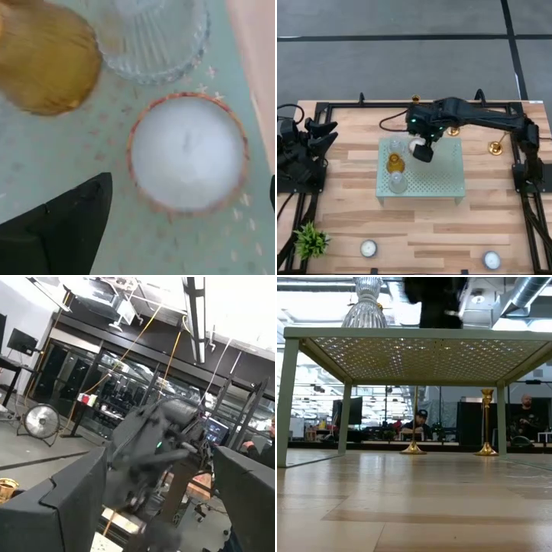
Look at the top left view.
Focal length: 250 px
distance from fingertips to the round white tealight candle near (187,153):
19 millimeters
